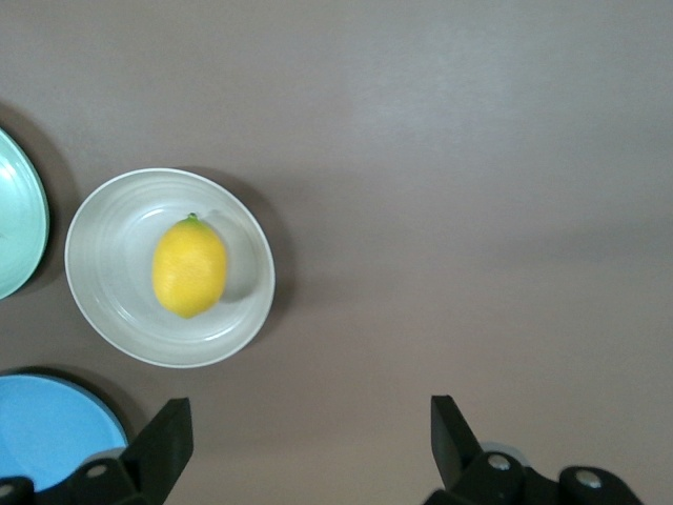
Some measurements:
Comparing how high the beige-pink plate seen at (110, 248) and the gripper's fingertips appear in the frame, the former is higher.
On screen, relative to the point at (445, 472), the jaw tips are higher.
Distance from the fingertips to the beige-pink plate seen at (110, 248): 321 millimeters.
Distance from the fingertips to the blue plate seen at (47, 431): 446 millimeters.
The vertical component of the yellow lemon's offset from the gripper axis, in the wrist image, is 27 millimeters up.
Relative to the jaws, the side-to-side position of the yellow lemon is 113 millimeters to the left.
